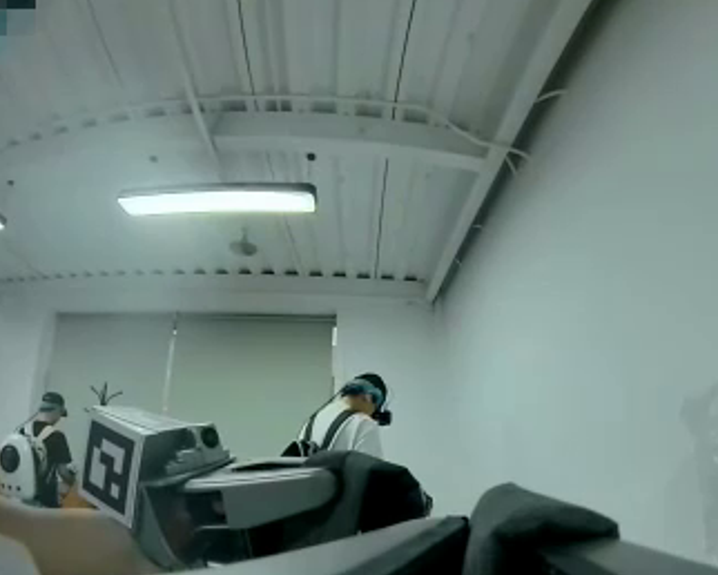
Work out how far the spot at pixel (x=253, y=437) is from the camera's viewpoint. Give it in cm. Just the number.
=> 308.0
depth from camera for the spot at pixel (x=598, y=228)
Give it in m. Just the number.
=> 0.947
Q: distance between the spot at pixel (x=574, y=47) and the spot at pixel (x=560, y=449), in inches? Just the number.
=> 68.7
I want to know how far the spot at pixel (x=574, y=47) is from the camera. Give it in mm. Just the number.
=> 1175
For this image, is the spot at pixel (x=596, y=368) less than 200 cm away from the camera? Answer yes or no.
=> yes
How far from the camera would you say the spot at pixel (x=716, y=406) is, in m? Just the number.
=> 0.254
